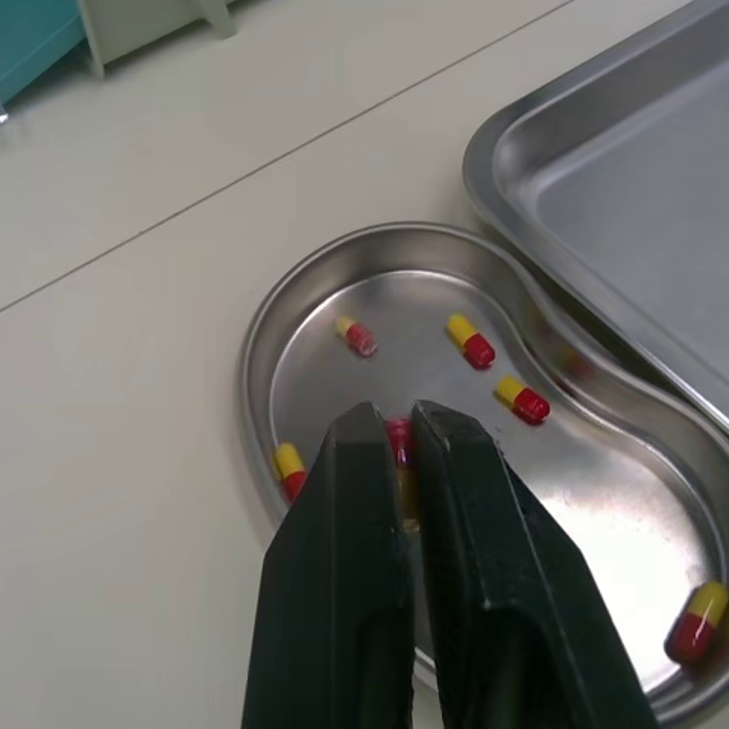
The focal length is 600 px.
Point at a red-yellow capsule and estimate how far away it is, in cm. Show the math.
Pixel: (694, 631)
Opposite edges: (679, 660), (717, 583)
Span in the image = sqrt((717 - 679)**2 + (660 - 583)**2) = 86 px
Actual span ~ 2.3 cm
Distance = focal length * actual span / span in the image = 600 * 2.3 / 86 = 16.0 cm
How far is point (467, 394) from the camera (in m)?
0.212
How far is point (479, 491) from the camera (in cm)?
7.2
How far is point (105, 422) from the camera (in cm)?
22.9
